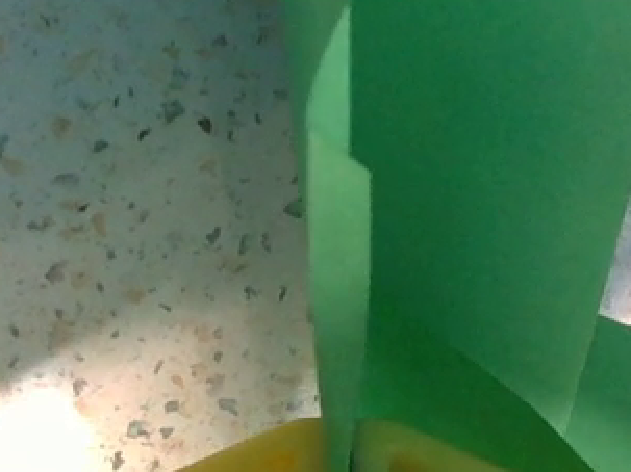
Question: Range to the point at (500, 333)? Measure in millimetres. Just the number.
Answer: 136

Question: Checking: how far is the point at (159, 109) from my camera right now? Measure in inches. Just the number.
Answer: 4.4

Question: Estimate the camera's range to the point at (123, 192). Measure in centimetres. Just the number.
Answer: 11.2

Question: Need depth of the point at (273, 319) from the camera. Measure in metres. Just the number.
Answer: 0.131

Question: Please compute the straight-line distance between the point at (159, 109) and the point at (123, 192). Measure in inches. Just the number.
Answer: 0.5

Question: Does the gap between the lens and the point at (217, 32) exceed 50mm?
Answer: yes

